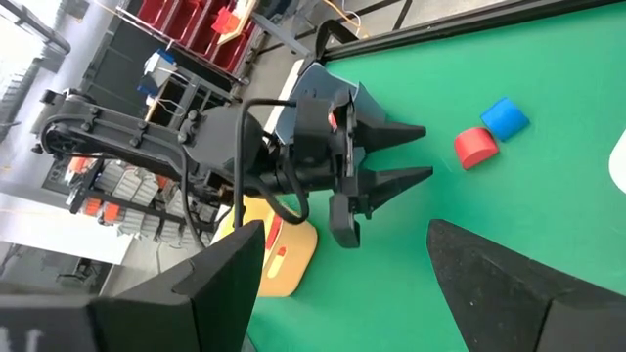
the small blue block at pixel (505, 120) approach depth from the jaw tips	8 in.
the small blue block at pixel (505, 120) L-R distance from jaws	Right 7 in.
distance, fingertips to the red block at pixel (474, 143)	10 in.
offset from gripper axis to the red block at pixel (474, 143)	Right 6 in; down 1 in.
